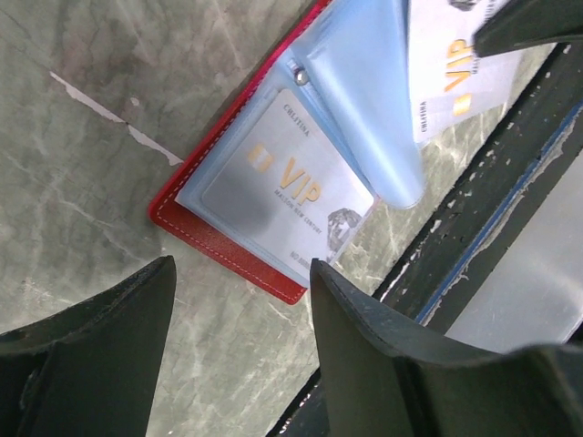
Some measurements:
Need the farther of pixel (485, 175) and pixel (535, 418) from the camera.
Pixel (485, 175)

Need the farther of pixel (263, 20) and pixel (76, 82) from the camera.
Pixel (263, 20)

Let me know the depth of pixel (297, 26).
149 mm

Give me the depth of pixel (214, 78).
140 mm

How far back from the lens is pixel (99, 204)?
134 mm

how far pixel (214, 78) from pixel (535, 418)
134 mm

Measure how far pixel (76, 82) and pixel (263, 20) are from each other.
69 mm

